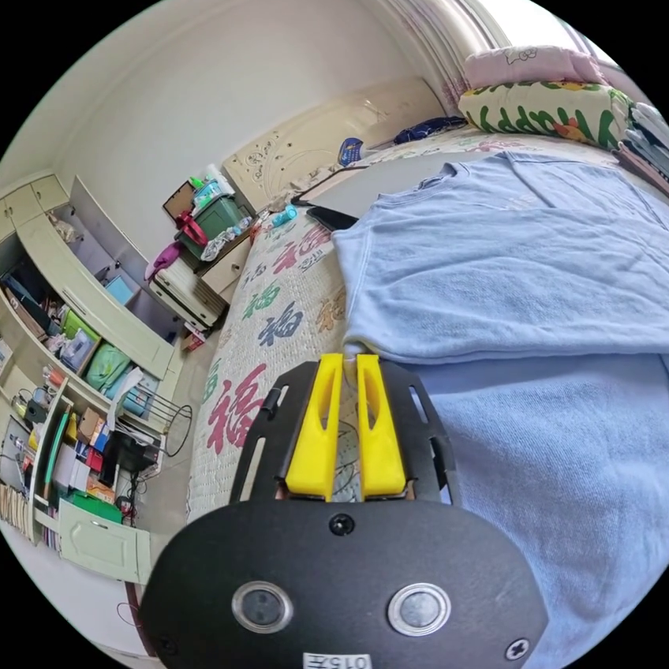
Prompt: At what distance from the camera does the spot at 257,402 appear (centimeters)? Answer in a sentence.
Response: The depth of the spot at 257,402 is 28.6 centimeters.

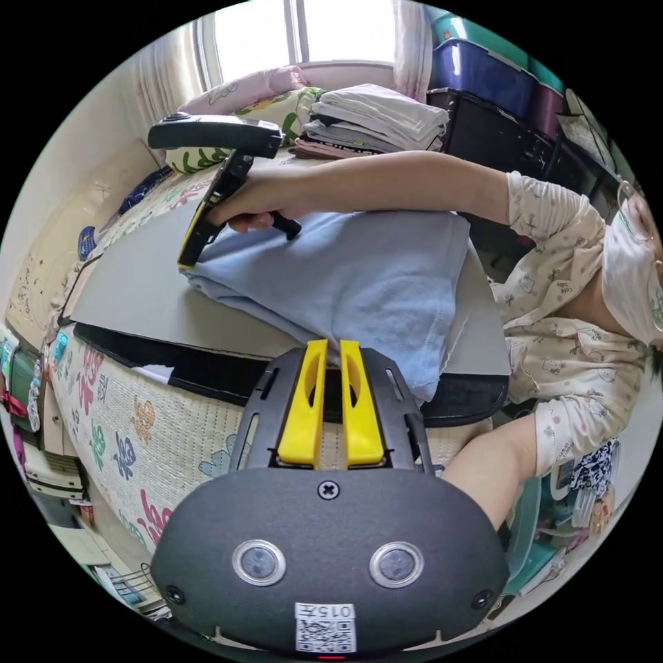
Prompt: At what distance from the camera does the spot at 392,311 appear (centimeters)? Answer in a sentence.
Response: The depth of the spot at 392,311 is 23.0 centimeters.

